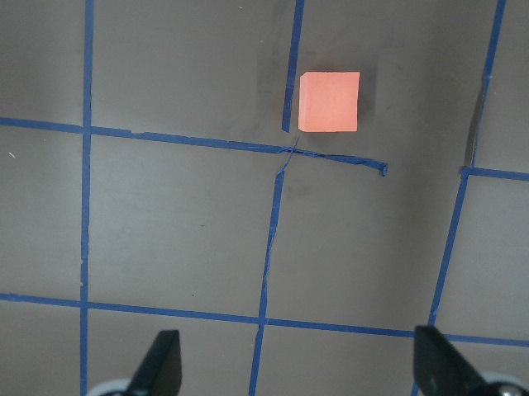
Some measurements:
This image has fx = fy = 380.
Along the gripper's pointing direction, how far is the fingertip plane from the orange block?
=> Approx. 27.1 cm.
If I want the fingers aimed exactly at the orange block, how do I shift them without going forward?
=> Right: 5.2 cm / up: 14.6 cm.
